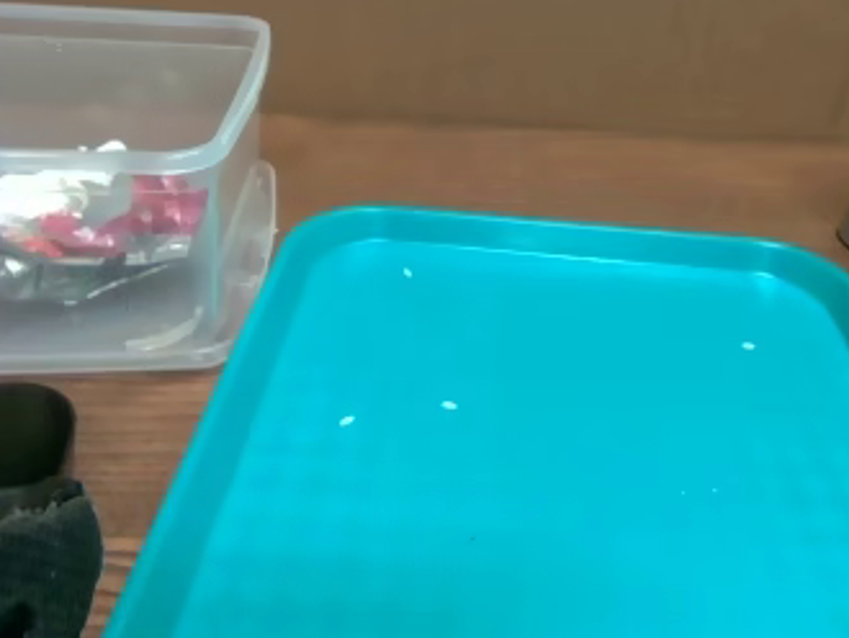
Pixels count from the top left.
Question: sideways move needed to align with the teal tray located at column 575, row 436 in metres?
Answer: Taken left-right from the claw, the teal tray is located 0.031 meters right.

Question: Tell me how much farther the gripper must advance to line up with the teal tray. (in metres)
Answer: Along where the gripper points, the separation between its tips and the teal tray is 0.200 meters.

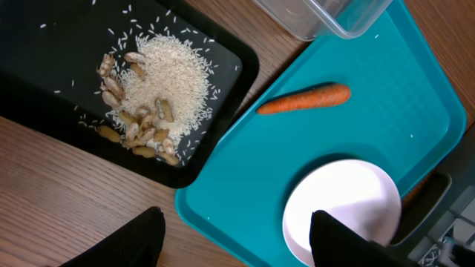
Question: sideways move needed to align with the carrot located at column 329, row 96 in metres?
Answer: Taken left-right from the claw, the carrot is located 0.117 meters right.

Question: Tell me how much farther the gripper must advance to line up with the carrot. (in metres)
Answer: Along where the gripper points, the separation between its tips and the carrot is 0.229 meters.

